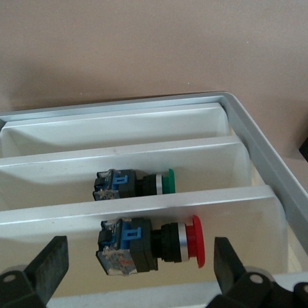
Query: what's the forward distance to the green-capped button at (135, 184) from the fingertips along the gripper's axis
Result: About 75 millimetres.
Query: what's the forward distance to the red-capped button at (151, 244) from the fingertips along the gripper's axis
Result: About 16 millimetres.
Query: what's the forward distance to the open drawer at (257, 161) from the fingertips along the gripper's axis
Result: About 57 millimetres.
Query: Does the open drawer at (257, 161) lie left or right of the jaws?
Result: Going by the photo, right.
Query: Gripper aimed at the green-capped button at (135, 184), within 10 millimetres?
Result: no
